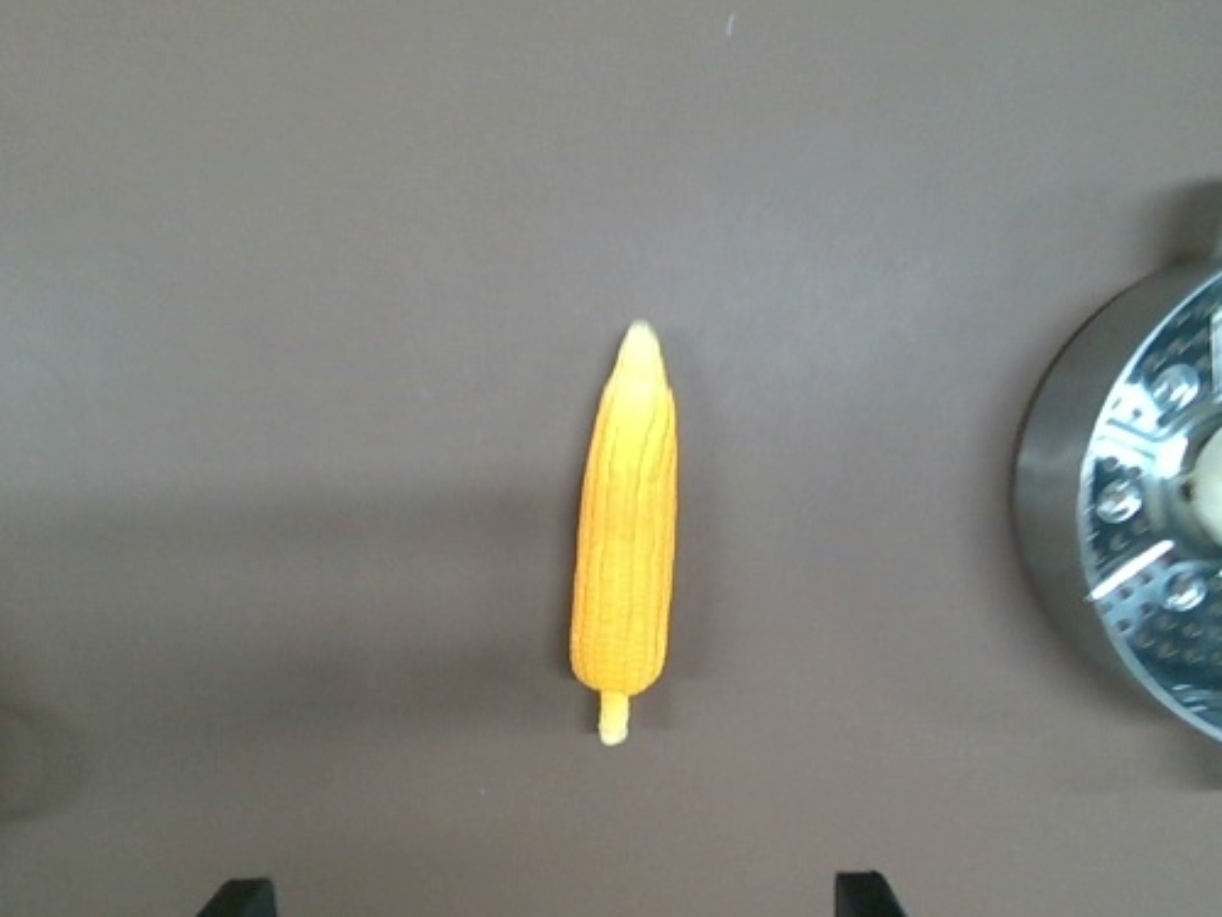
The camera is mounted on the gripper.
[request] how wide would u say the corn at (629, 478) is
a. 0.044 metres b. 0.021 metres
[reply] a.
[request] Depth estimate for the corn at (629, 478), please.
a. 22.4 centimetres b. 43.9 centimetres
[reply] b.
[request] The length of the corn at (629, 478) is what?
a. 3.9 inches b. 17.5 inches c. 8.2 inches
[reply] c.
